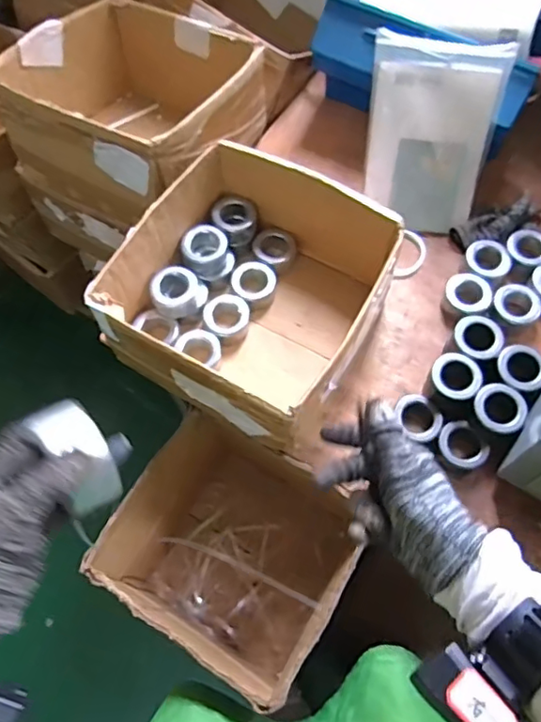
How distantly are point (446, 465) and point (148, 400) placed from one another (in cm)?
91.8

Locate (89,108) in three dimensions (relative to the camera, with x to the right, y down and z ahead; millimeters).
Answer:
(-342, -477, 1064)

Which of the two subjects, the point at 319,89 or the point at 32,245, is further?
the point at 32,245

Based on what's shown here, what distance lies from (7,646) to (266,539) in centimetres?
60.7

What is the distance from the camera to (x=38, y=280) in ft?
4.384

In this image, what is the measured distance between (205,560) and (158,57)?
36.66 inches

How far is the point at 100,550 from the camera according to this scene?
2.536 feet

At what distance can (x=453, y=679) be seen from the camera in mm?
323

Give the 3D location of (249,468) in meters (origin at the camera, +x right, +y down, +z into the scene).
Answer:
(-0.041, 0.208, 1.090)

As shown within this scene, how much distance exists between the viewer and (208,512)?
1.060m

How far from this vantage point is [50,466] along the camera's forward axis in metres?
0.343

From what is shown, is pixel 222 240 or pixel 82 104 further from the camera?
pixel 82 104

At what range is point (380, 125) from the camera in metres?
0.866

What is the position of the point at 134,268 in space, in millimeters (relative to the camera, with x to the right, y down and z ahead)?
(-189, -129, 783)

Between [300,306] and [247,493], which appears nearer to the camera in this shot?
[300,306]

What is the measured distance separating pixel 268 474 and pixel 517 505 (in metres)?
0.460

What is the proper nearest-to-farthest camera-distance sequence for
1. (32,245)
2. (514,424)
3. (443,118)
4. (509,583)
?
(509,583)
(514,424)
(443,118)
(32,245)

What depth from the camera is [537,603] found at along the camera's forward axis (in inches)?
12.94

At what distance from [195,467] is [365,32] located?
76.3 centimetres

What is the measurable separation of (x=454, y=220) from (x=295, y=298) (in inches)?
11.43

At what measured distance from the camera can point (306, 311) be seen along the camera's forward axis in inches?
34.68

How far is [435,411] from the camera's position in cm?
78.2

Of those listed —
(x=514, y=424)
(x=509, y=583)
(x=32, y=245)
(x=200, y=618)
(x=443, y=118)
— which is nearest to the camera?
(x=509, y=583)
